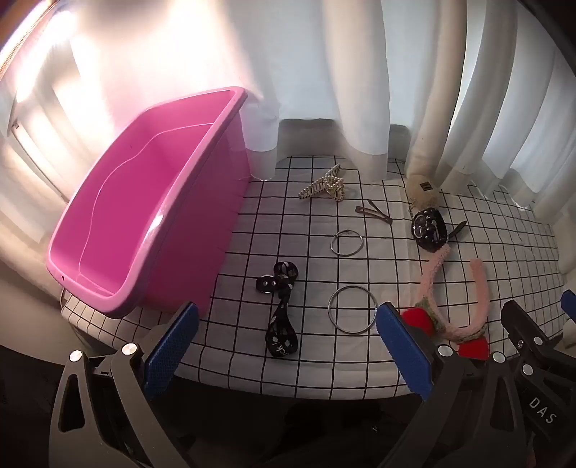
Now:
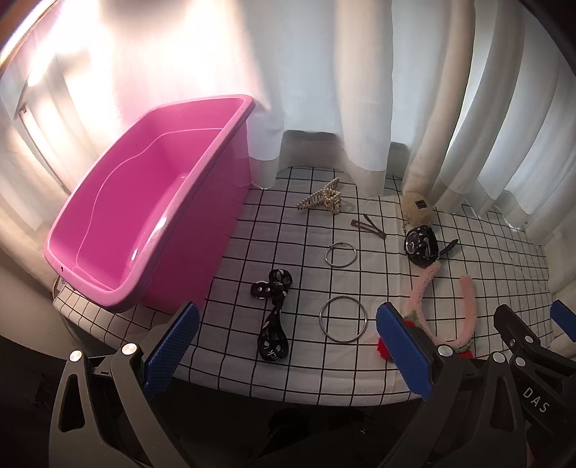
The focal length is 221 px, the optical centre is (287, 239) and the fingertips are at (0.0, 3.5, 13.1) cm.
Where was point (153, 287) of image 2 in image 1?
[153, 288]
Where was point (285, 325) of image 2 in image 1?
[293, 319]
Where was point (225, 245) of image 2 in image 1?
[227, 240]
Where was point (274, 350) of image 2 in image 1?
[283, 345]
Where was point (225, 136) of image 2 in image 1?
[217, 129]
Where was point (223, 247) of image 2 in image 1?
[225, 243]
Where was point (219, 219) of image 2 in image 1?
[219, 214]
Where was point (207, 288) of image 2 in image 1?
[212, 286]
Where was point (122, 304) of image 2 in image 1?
[123, 307]
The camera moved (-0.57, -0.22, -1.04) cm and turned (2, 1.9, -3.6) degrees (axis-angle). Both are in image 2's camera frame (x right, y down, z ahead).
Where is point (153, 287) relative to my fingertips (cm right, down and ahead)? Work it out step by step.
Same point in image 1: (153, 288)
Lens distortion: significant, but it mostly cancels in the depth
Without the rotation = (153, 288) rotated by (-2, -1.9, 3.6) degrees = (138, 288)
Parallax in x = 138 - 153 = -15 px
Pixels from centre = 138 - 287 = -149 px
Depth = (focal length * move right - pixels from centre * move ahead) / parallax = (221 * (-0.57) - (-149) * (-1.04)) / (-15) = (-125.97 - 154.96) / (-15) = -280.93 / (-15) = 18.7 cm
Right of the camera ~ -13.3 cm
Down from the camera ~ 4.7 cm
From the fingertips = (right, down, depth) - fingertips = (-13.3, 4.7, 18.7) - (0.0, 3.5, 13.1) = (-13.3, 1.2, 5.6) cm
Between the fingers? no
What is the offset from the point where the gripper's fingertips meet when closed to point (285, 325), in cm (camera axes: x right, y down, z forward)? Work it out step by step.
Same point in image 1: (293, 319)
Lens distortion: small
Without the rotation = (293, 319) rotated by (-2, -1.9, 3.6) degrees = (280, 328)
Parallax in x = 280 - 285 = -5 px, too small to triangulate
Depth by eye ~ 30.5 cm
Right of the camera ~ -0.3 cm
Down from the camera ~ 12.4 cm
From the fingertips = (right, down, depth) - fingertips = (-0.3, 12.4, 30.5) - (0.0, 3.5, 13.1) = (-0.3, 8.9, 17.4) cm
Between the fingers? no
